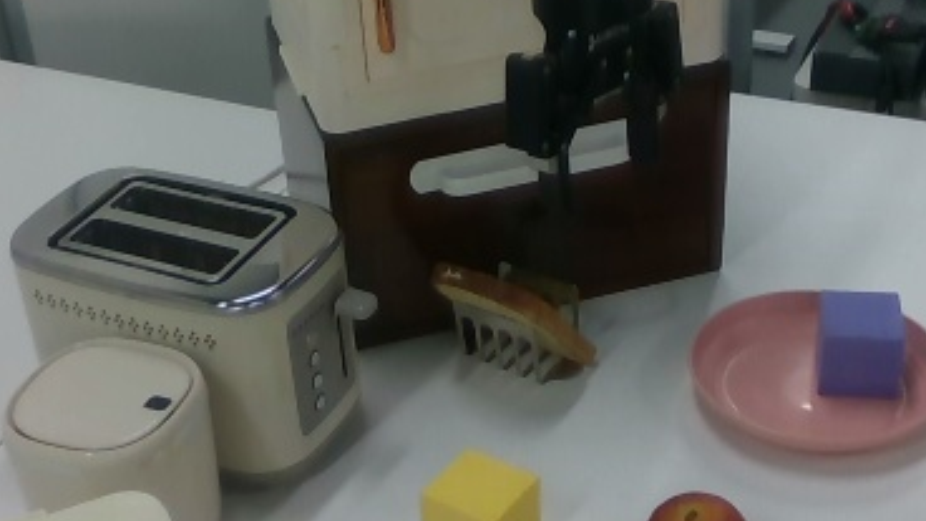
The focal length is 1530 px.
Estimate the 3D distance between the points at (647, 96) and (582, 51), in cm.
9.0
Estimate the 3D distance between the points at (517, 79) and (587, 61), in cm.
4.9
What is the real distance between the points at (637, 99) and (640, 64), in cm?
4.7
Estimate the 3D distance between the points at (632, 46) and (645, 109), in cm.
6.7
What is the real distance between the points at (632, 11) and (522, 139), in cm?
10.1
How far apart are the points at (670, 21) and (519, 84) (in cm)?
12.9
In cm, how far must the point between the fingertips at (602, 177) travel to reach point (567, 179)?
5.2
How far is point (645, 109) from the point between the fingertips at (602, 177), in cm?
5.5
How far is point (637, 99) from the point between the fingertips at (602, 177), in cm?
5.9
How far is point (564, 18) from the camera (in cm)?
92.7
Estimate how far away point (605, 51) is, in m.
0.94
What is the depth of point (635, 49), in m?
0.96
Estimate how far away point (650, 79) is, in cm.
98.4
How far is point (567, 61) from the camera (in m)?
0.93
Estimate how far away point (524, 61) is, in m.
0.92
